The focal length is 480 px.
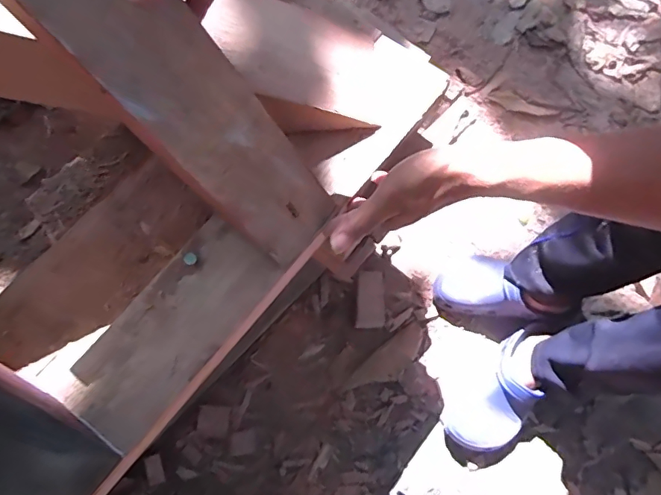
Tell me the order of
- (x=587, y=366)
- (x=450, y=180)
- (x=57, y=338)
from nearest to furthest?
(x=450, y=180) → (x=57, y=338) → (x=587, y=366)

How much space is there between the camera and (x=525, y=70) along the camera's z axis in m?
1.08

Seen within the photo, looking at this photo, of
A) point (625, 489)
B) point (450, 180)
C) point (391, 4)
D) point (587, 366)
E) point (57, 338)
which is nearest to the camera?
point (450, 180)

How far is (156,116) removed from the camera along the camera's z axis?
361mm

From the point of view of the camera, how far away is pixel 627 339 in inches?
24.91

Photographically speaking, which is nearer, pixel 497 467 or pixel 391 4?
pixel 497 467

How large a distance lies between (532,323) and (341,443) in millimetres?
399

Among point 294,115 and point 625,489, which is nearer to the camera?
point 294,115

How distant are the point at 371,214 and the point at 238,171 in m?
0.12

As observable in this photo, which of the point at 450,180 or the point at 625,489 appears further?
the point at 625,489

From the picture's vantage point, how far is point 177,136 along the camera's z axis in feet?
1.23

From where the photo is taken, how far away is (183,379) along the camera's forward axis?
0.43 m

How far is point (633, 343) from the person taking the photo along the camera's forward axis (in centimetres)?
61.8

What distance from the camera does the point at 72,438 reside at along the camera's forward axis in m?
0.39

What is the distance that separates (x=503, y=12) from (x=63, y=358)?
114.3cm

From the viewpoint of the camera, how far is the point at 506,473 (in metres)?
0.82

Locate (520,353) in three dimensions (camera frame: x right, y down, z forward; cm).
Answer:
(33.9, 19.0, 86.1)

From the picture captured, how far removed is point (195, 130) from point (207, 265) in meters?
0.14

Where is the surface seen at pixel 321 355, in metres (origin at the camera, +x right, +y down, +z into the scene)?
(-0.015, 0.194, 0.867)

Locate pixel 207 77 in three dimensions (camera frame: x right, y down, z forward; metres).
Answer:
(-0.096, -0.132, 0.377)

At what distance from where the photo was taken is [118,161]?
743mm

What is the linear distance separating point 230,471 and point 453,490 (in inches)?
14.58

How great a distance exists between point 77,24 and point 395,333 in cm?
70.8
